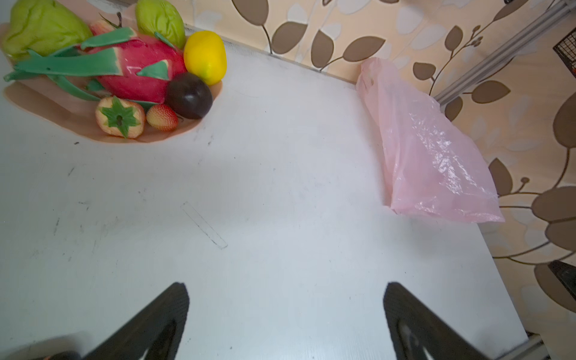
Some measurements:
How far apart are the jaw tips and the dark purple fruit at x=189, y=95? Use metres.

0.279

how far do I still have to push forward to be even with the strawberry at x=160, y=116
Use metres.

0.231

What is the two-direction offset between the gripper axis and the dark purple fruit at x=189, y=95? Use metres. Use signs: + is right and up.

[-0.132, 0.061]

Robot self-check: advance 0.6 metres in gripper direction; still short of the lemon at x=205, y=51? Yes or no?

No

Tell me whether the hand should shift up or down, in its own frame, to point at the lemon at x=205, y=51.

up

